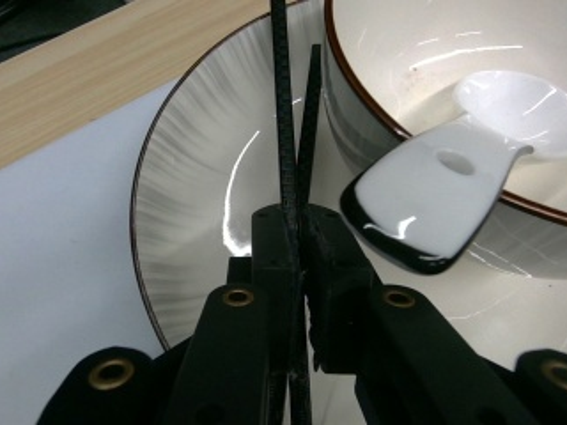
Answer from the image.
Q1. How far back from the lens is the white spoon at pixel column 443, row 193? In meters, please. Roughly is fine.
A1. 0.06 metres

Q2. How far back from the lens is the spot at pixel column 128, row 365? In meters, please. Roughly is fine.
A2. 0.06 metres

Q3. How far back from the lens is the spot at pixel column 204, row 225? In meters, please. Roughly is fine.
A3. 0.14 metres

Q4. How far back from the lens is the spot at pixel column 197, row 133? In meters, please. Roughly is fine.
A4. 0.14 metres

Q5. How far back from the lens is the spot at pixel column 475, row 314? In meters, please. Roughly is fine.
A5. 0.13 metres

